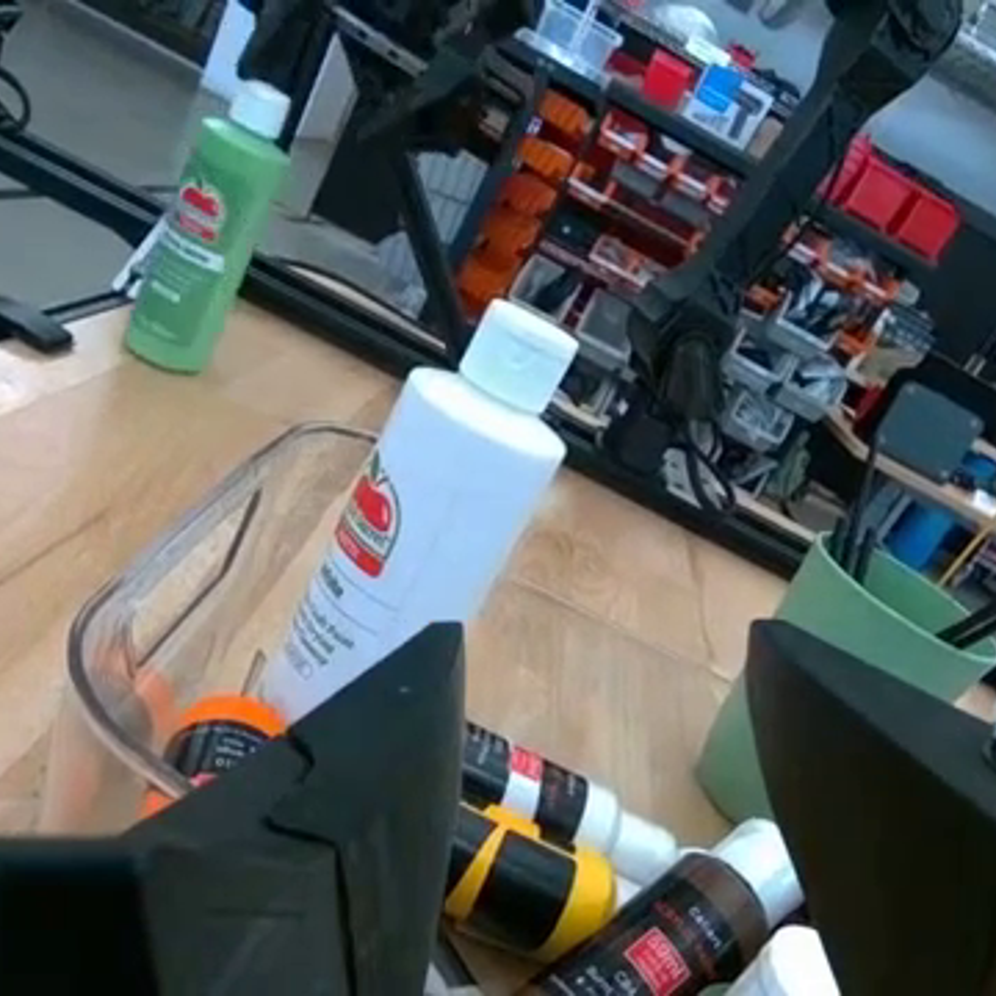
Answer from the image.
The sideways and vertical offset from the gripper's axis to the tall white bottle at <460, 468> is 2.6 cm to the left and 2.2 cm down.
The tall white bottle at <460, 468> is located 14.4 cm from the end effector's fingertips.
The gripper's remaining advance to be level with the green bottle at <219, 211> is 40.2 cm.
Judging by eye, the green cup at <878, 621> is 34.3 cm from the camera.
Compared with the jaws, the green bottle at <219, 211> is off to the left.
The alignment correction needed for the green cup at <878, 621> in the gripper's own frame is 12.7 cm to the right and 10.6 cm down.
